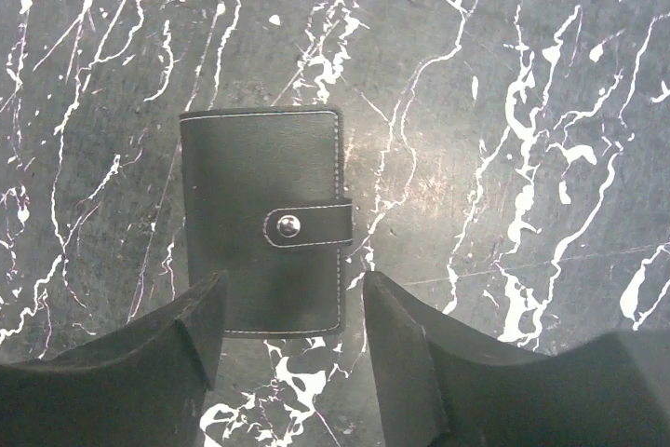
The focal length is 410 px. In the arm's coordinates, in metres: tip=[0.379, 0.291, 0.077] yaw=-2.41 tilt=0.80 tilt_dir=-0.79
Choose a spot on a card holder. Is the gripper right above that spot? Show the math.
Card holder: pixel (268, 207)
Going straight down, the gripper lands at: (299, 260)
Error right in the image ≈ -0.014 m
Error up in the image ≈ 0.026 m
Image right, in the arm's axes = (cos(yaw), sin(yaw)) = (cos(-2.41), sin(-2.41)) = (-0.744, -0.668)
Image up, in the arm's axes = (-sin(yaw), cos(yaw)) = (0.668, -0.744)
Move = error right × image right + error up × image up = -0.014 × (-0.744, -0.668) + 0.026 × (0.668, -0.744) = (0.028, -0.010) m
Target = tip + move = (0.379, 0.291) + (0.028, -0.010) = (0.407, 0.281) m
Length of the move = √(0.028² + (-0.010)²) = 0.030 m
Lined up (within 0.02 m)? 0.030 ≥ 0.02, so no
